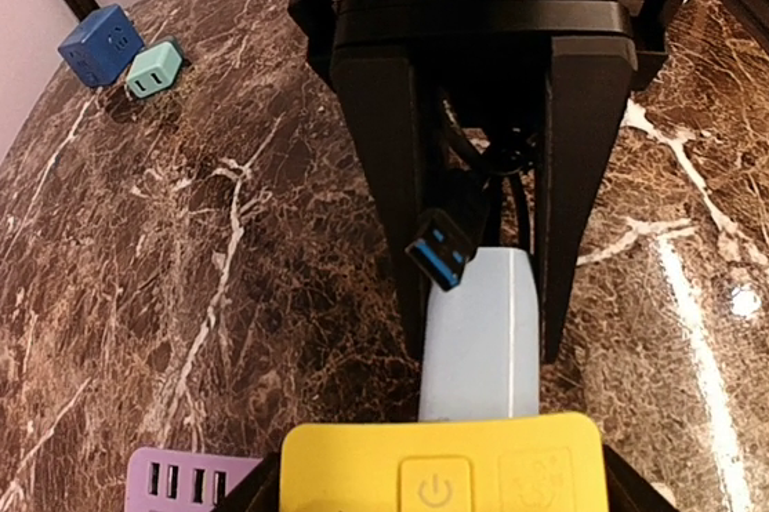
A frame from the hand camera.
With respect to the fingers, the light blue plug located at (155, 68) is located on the left.
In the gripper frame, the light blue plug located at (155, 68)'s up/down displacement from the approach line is 7.2 cm up.
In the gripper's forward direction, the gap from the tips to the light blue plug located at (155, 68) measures 28.4 cm.
